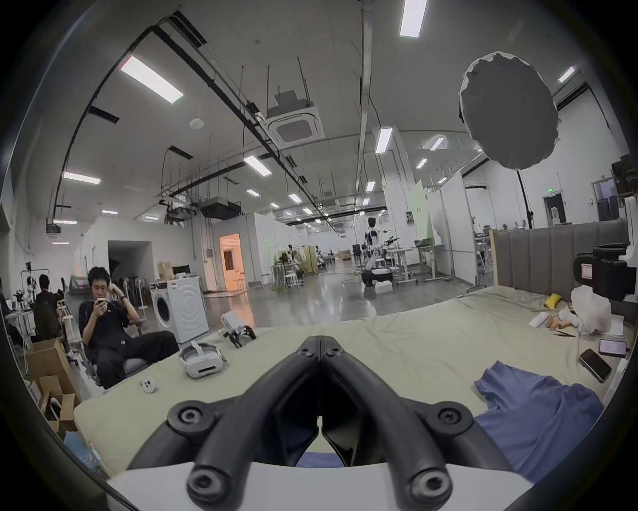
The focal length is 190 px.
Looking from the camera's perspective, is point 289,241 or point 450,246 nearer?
point 450,246

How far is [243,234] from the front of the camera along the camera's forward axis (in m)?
6.915

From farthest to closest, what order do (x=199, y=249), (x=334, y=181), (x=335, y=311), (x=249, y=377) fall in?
(x=334, y=181) > (x=199, y=249) > (x=335, y=311) > (x=249, y=377)

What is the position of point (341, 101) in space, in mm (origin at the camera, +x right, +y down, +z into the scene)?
(592, -4153, 3929)

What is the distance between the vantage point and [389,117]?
470.1cm

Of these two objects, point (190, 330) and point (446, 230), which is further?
point (446, 230)

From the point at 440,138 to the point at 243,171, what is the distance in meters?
7.844

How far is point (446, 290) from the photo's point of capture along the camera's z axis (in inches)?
102.17

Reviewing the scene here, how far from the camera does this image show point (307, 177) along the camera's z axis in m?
7.933

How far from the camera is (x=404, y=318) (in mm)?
899

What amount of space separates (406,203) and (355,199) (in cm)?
235.9

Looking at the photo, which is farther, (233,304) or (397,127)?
(397,127)

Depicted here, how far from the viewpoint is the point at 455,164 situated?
6455mm

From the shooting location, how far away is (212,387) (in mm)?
487

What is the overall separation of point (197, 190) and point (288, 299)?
18.996 ft

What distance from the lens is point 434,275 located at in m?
3.372

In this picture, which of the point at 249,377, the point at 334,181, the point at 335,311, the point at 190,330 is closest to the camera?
the point at 249,377

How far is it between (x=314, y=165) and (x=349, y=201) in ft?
6.872

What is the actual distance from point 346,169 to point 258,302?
644.6 centimetres

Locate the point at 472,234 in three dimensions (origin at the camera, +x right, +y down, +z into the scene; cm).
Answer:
(221.6, -31.3, 213.5)

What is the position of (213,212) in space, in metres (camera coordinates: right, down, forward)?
(-4.038, -1.655, 6.376)

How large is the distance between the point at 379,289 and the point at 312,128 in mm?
3294

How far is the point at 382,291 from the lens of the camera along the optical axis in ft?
10.997
